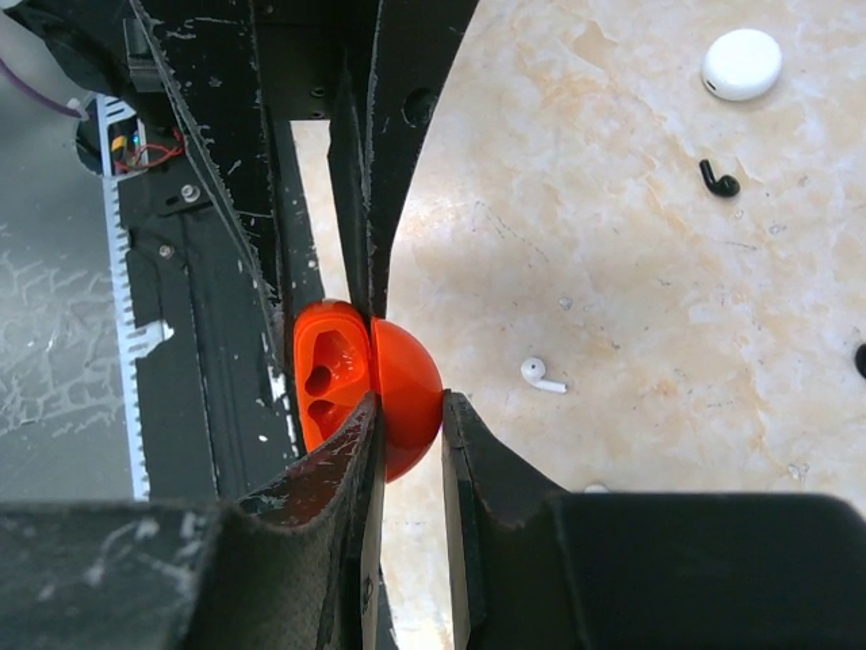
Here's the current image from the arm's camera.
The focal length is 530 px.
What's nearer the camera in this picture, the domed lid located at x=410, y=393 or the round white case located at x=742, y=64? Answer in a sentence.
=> Between the round white case located at x=742, y=64 and the domed lid located at x=410, y=393, the nearer to the camera turns out to be the domed lid.
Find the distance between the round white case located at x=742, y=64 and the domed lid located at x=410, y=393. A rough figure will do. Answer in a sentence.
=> A string stretched from the round white case located at x=742, y=64 to the domed lid located at x=410, y=393 would measure 14 in.
